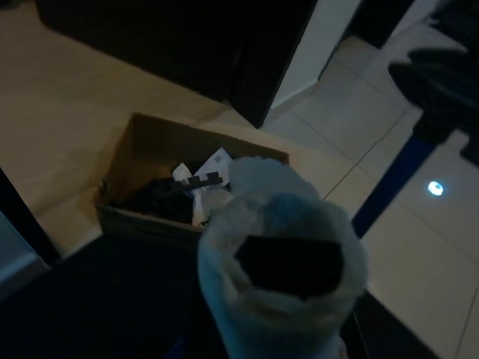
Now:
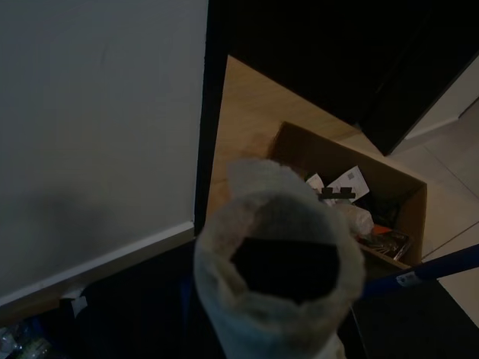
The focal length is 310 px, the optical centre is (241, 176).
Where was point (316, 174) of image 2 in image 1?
[182, 164]
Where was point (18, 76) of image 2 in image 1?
out of view
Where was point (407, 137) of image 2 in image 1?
[272, 106]
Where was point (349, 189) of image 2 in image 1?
[216, 174]
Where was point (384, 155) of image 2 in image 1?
[257, 127]
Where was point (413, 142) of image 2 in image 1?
[282, 110]
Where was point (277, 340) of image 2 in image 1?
on the gripper
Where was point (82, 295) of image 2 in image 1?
out of view
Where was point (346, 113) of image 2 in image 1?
[212, 90]
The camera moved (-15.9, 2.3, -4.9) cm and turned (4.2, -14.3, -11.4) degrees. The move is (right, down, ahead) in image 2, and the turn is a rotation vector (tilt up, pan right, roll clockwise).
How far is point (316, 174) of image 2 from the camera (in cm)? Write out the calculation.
Same point in image 1: (182, 164)
Lens distortion: small
Without the rotation = (182, 164) rotated by (-4.2, 14.3, 11.4) degrees = (261, 183)
Disparity in x = 261 - 316 = -55 px
Pixels from centre = 261 - 241 = 20 px
Depth = (focal length × move right - pixels from centre × move ahead) / disparity = (310 × (-15.9) - 20 × (-4.9)) / (-55) = (-4929 - (-98)) / (-55) = -4831 / (-55) = 87.8 cm
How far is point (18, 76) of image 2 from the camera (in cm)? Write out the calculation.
Same point in image 1: out of view, so can't triangulate
Depth by eye ≈ 27.6 cm
